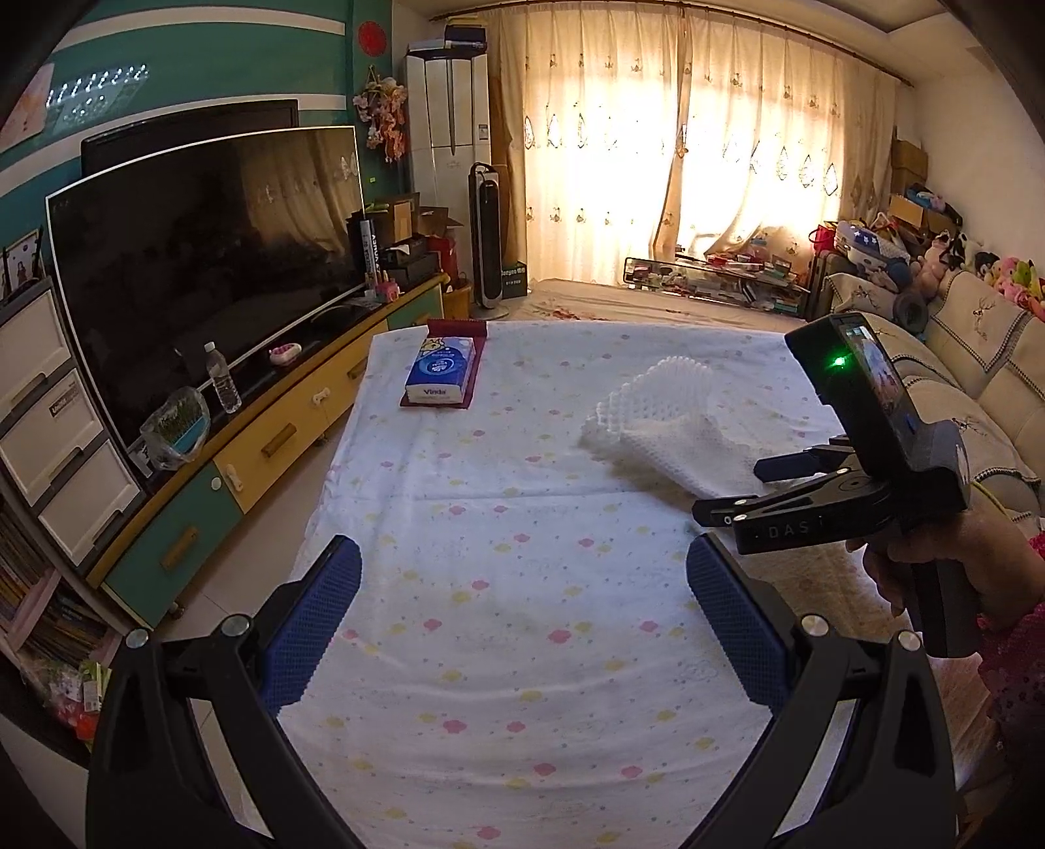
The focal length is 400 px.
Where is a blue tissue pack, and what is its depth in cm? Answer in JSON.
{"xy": [444, 360], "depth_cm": 37.0}
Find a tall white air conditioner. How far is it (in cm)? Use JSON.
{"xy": [448, 101], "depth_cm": 176.1}
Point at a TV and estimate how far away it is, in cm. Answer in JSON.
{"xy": [223, 240], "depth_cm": 101.1}
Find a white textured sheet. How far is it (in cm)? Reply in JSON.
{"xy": [524, 676], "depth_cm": 17.6}
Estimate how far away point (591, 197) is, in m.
2.357
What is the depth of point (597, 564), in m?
0.230
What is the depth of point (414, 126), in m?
1.802
